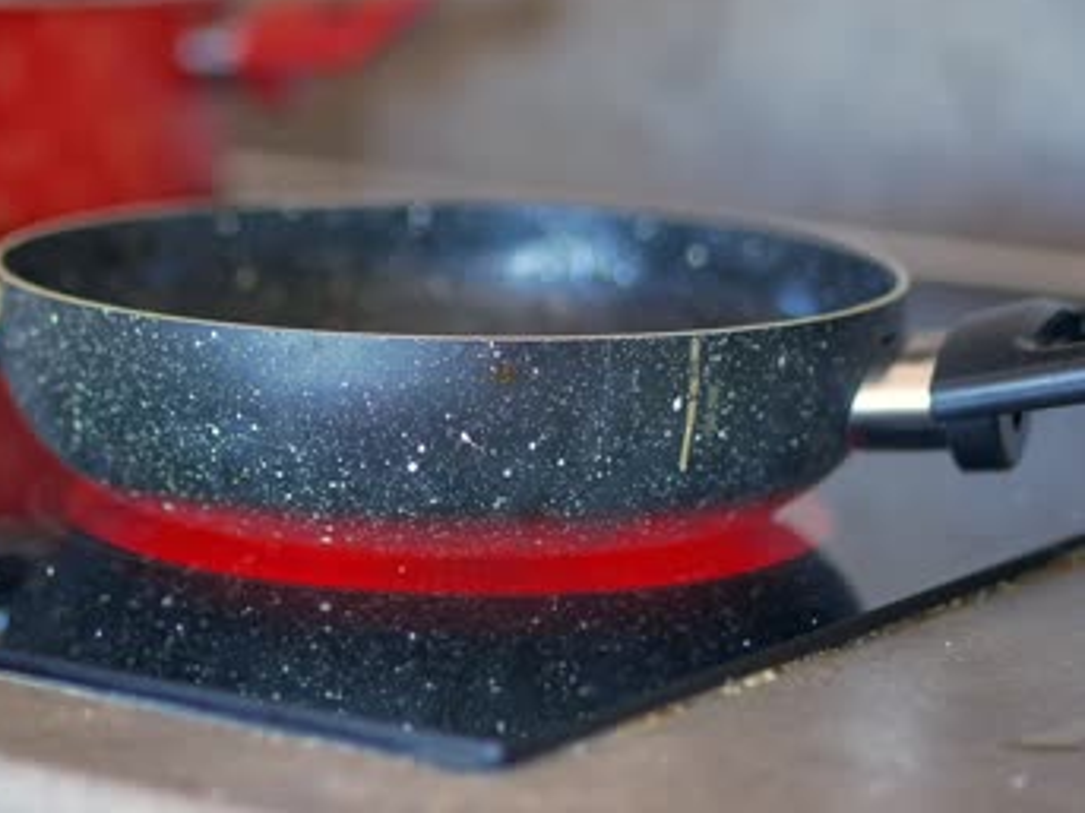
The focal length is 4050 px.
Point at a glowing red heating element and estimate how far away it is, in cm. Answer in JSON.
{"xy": [453, 548], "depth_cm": 96.1}
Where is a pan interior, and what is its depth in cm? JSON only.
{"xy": [447, 267], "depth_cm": 117.8}
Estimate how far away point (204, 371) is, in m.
0.950
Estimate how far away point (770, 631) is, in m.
0.932
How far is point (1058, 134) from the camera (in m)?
1.392
